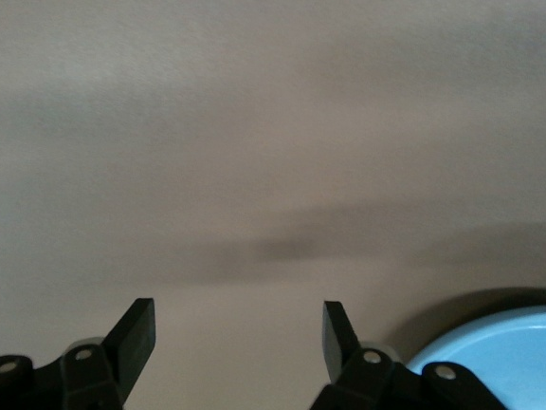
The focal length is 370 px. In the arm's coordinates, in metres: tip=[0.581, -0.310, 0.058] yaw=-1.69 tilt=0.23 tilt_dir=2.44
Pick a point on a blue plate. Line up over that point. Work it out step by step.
Blue plate: pixel (510, 347)
Going straight down, the gripper lands at: (258, 258)
Offset right in the picture ≈ 0.150 m
Offset up in the picture ≈ -0.050 m
Picture right, in the arm's axes = (cos(yaw), sin(yaw)) = (cos(-1.69), sin(-1.69)) = (-0.119, -0.993)
Picture up, in the arm's axes = (-sin(yaw), cos(yaw)) = (0.993, -0.119)
Move = offset right × picture right + offset up × picture up = 0.150 × (-0.119, -0.993) + (-0.050) × (0.993, -0.119) = (-0.068, -0.143) m
New position = tip + move = (0.581, -0.310) + (-0.068, -0.143) = (0.513, -0.453) m
Length of the move = √((-0.068)² + (-0.143)²) = 0.158 m
Lined up already (within 0.02 m)? 0.158 ≥ 0.02, so no
